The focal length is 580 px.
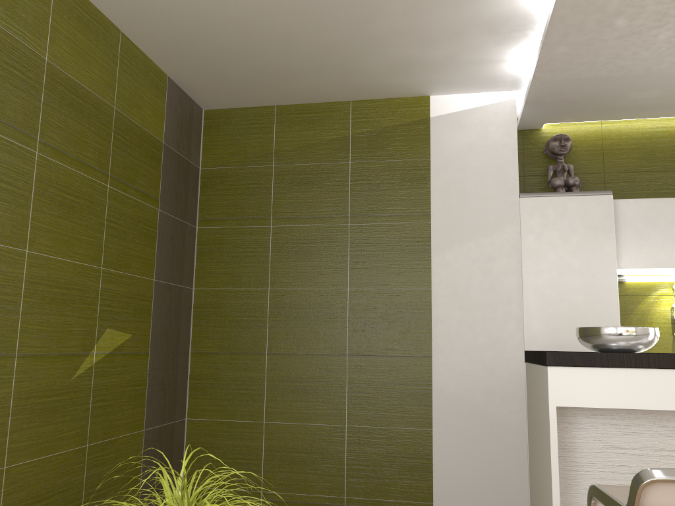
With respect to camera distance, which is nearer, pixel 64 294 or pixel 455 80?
pixel 64 294

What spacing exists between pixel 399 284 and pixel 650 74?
1847 mm

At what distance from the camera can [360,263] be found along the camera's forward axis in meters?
3.70

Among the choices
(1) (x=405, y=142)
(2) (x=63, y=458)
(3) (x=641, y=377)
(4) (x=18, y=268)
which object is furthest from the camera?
(1) (x=405, y=142)

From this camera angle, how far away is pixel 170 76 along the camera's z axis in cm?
358

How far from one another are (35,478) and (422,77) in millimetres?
2884

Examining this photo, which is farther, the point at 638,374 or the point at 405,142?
the point at 405,142

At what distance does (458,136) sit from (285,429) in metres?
2.14

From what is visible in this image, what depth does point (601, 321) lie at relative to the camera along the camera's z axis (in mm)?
3386

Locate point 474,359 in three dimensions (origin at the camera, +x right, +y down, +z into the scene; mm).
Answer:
(815, 634, 3483)

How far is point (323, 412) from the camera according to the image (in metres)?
3.60

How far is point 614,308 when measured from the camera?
338 cm

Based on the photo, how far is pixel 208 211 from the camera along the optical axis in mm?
3957

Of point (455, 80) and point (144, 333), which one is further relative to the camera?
point (455, 80)

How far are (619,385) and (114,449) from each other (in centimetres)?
236

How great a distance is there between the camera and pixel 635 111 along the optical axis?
377cm

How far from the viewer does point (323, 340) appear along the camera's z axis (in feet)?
12.0

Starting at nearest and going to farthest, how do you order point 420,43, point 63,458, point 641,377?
point 641,377
point 63,458
point 420,43

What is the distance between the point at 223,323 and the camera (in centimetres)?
381

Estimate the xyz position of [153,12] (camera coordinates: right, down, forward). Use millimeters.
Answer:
(-906, -1189, 2886)

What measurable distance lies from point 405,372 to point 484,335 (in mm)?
522

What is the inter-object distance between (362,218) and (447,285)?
0.68 meters

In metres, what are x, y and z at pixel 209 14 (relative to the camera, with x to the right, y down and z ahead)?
(-0.63, -1.18, 2.89)
